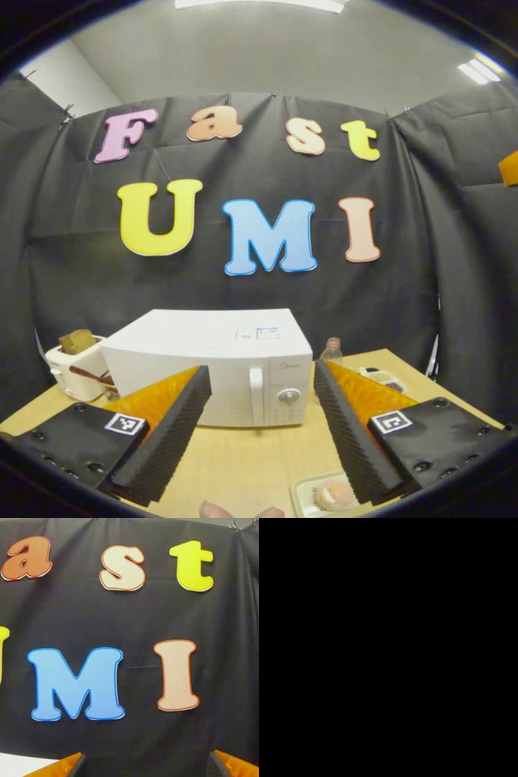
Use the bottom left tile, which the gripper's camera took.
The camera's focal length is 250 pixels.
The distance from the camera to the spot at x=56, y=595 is 913 mm.
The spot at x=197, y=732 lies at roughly 866 mm from the camera.
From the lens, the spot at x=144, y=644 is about 916 mm away.
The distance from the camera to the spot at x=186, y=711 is 882 mm.
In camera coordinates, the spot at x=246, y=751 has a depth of 809 mm.
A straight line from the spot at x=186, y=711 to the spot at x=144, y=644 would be 333 mm long.
